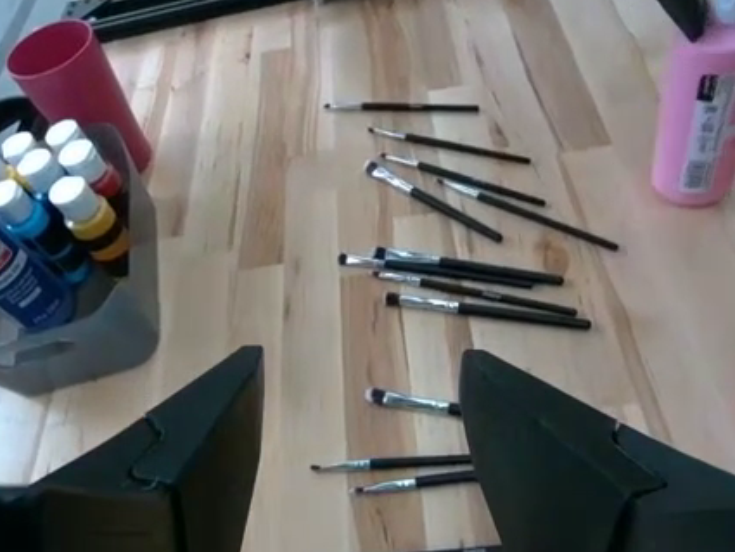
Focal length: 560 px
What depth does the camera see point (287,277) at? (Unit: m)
That's 0.431 m.
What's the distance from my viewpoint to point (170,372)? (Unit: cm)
It's about 39.7 cm away.
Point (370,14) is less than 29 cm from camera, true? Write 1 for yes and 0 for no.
0
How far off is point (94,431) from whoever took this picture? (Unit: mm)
Looks like 379 mm.
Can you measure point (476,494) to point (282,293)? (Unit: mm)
Straight line: 196 mm.
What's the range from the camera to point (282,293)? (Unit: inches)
It's roughly 16.7 in from the lens.
